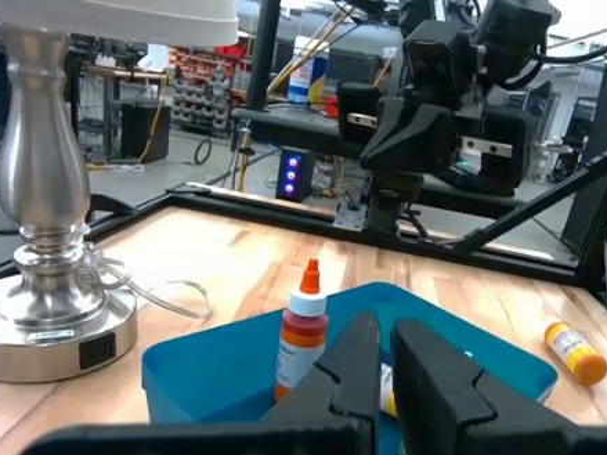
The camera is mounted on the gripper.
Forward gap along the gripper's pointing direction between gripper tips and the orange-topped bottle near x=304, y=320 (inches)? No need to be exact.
7 in
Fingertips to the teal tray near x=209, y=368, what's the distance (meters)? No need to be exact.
0.26 m
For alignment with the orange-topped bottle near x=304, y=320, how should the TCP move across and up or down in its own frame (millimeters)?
43 mm left; 98 mm down
